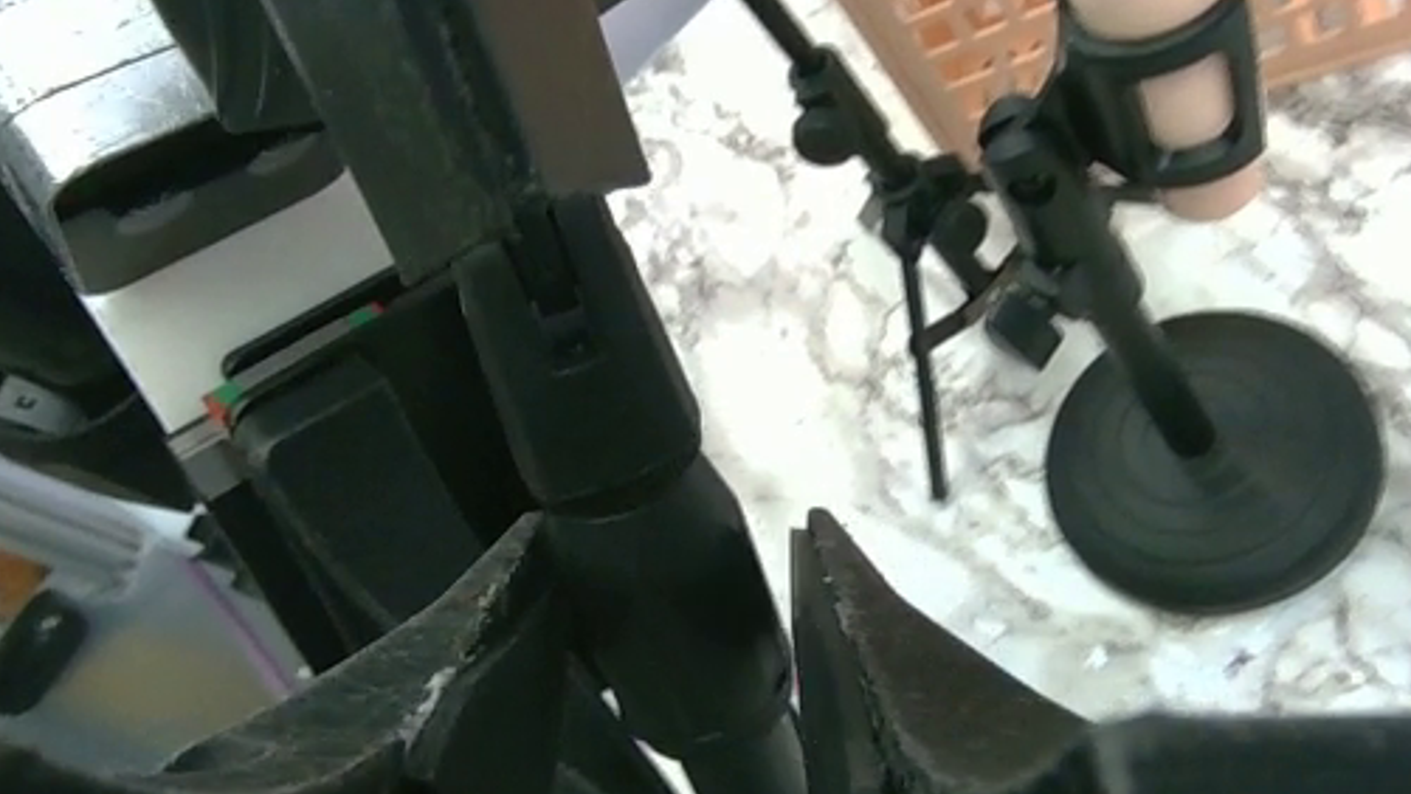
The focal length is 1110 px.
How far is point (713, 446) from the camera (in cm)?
53.0
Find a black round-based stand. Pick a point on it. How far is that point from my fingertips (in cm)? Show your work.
Where the fingertips would meet: at (691, 533), depth ≈ 14.9 cm
Black round-based stand: at (1223, 522), depth ≈ 36.2 cm
Ahead = object depth − fingertip depth = 36.2 − 14.9 = 21.3 cm
Right of the fingertips ≈ 16.7 cm
Down from the fingertips ≈ 2.5 cm
Distance = √(ahead² + right² + down²) = √(21.3² + 16.7² + 2.5²) = 27.2 cm
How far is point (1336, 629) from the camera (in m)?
0.345
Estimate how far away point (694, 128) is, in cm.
65.5
